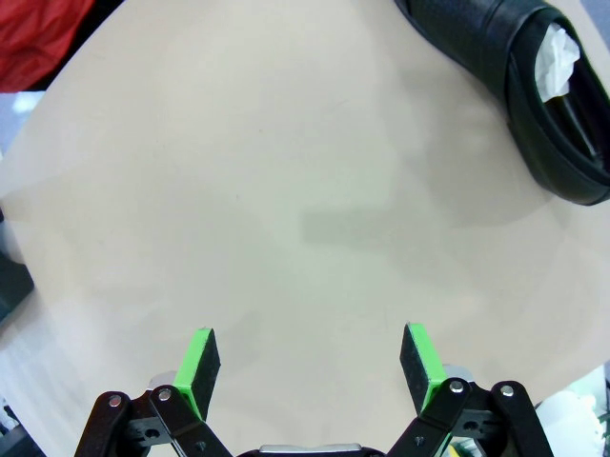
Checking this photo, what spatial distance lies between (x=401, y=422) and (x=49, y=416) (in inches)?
25.60

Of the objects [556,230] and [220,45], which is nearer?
[556,230]

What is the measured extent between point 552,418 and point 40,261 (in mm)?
763

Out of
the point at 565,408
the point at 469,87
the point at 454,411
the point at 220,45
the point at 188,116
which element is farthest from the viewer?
the point at 565,408

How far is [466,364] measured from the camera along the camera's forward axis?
0.285 meters

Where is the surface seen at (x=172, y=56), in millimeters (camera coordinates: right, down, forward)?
(-124, -168, 278)

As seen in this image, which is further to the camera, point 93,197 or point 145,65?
point 93,197

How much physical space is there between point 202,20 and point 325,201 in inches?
8.03

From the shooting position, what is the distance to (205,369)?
11.5 cm

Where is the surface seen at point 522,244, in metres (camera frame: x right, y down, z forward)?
(0.184, 0.008, 0.252)

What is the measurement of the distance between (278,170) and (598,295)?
12.85 inches

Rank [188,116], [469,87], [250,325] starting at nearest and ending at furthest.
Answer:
[469,87]
[188,116]
[250,325]

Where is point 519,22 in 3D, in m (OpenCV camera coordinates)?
(0.121, -0.120, 0.140)

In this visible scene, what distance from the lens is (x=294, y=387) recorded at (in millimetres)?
327

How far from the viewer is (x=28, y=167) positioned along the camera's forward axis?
0.348 metres

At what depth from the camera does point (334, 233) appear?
0.284 m

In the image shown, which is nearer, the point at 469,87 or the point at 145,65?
the point at 469,87

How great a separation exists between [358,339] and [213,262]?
152 millimetres

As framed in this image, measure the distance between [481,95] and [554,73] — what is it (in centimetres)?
7.9

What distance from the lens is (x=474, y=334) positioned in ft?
0.910

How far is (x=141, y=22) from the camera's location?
276 millimetres

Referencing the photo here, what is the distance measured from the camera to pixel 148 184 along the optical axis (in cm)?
31.1

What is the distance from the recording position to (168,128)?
0.966ft
